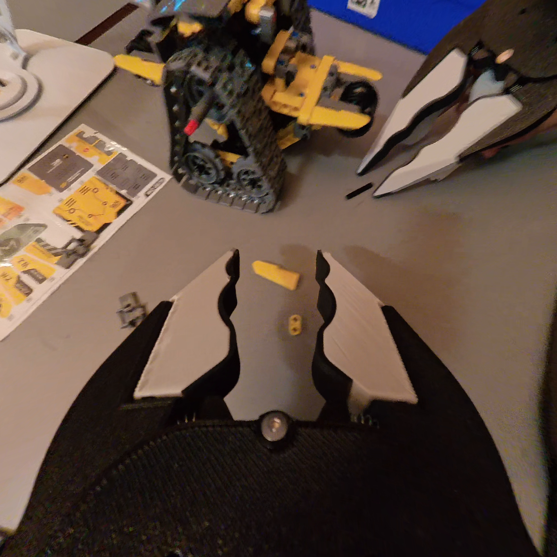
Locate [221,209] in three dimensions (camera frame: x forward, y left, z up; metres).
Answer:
(0.220, 0.054, 0.065)

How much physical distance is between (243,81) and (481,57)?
17.1cm

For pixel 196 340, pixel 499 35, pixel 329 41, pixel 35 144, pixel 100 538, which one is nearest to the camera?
pixel 100 538

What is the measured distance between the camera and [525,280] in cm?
20.0

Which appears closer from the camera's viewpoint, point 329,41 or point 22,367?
point 22,367

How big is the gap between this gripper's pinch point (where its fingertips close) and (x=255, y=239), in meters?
0.065

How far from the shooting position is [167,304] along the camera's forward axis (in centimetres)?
9.2

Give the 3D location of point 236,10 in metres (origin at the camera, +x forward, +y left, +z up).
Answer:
(0.128, 0.023, 0.147)

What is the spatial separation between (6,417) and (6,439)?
14 mm

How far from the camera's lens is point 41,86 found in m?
0.266

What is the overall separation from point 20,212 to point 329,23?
1.439ft

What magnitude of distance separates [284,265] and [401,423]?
15.5 cm

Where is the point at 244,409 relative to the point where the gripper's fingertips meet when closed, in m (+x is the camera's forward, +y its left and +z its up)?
(0.012, 0.024, -0.107)

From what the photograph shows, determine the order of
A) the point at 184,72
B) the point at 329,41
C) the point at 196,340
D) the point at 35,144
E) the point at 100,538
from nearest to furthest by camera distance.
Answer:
the point at 100,538
the point at 196,340
the point at 184,72
the point at 35,144
the point at 329,41

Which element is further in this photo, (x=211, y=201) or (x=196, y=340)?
(x=211, y=201)

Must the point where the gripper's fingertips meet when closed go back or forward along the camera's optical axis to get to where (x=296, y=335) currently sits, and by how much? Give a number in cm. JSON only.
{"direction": "forward", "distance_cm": 3.0}

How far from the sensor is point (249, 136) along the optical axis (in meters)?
0.153

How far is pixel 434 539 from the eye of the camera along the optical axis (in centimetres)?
3.8

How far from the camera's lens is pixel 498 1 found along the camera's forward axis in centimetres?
15.6

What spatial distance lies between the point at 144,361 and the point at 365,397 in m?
0.065

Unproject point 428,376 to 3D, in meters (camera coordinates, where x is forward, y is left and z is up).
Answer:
(0.067, -0.043, -0.028)

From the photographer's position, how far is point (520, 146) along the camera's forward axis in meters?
0.251

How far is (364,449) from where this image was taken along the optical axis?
48 millimetres

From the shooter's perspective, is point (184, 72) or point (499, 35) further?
point (499, 35)

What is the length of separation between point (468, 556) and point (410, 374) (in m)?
0.036

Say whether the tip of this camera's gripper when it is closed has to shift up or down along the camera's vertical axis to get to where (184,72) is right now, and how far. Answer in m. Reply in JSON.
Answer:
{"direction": "up", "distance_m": 0.105}

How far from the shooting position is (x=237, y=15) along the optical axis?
134 mm
